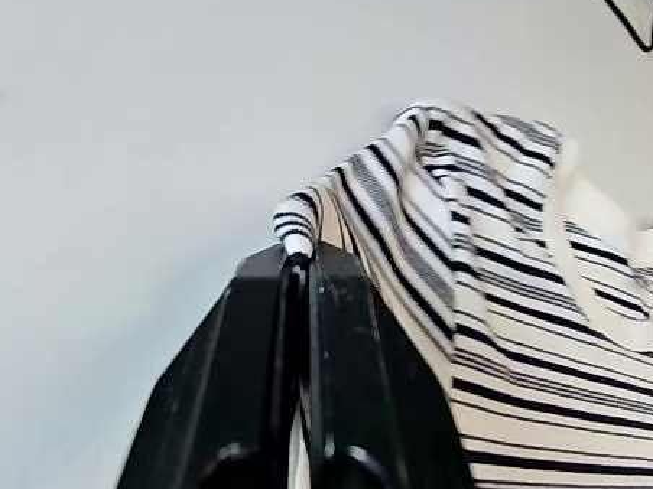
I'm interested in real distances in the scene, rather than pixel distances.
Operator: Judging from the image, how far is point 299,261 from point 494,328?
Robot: Around 4.1 in
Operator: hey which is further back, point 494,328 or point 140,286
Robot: Point 494,328
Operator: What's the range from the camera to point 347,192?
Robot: Around 5.3 in
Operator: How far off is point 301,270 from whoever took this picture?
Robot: Around 3.5 in
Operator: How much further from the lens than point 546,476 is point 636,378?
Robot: Around 2.1 in
